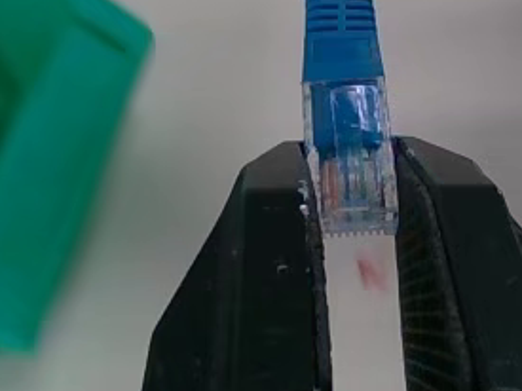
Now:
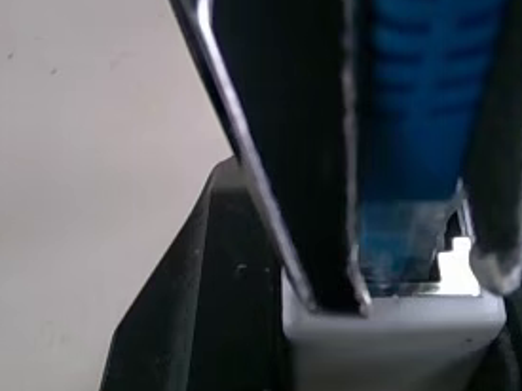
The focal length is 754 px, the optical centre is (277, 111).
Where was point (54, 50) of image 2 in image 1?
hidden
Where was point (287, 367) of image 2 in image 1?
on the gripper
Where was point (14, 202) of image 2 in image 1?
hidden
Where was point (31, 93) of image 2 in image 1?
hidden
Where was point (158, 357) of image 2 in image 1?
on the gripper
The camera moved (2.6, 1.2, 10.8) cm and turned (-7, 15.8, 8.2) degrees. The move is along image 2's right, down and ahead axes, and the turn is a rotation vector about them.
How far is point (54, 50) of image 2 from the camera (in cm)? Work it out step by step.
In image 1: hidden, so can't triangulate
Depth by eye ≈ 13.1 cm
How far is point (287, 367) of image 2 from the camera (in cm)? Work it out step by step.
In image 1: it moves with the camera, so can't triangulate
Depth by eye ≈ 6.6 cm
